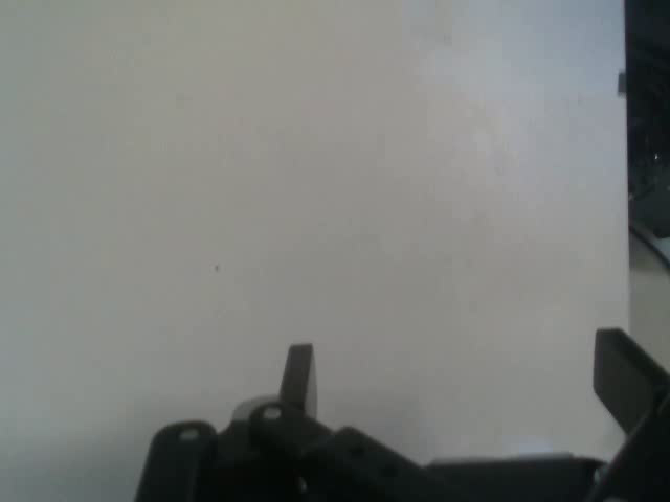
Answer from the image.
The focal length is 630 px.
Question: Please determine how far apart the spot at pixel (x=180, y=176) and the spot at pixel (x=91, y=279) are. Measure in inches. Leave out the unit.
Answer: 2.7

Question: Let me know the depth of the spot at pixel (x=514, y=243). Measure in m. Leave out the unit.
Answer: 0.338

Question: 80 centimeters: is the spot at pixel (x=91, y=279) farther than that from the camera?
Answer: No.

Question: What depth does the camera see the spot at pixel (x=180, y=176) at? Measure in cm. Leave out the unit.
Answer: 32.9

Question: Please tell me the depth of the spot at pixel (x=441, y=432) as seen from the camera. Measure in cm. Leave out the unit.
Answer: 33.4

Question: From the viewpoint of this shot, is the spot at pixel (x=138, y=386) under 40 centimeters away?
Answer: Yes.

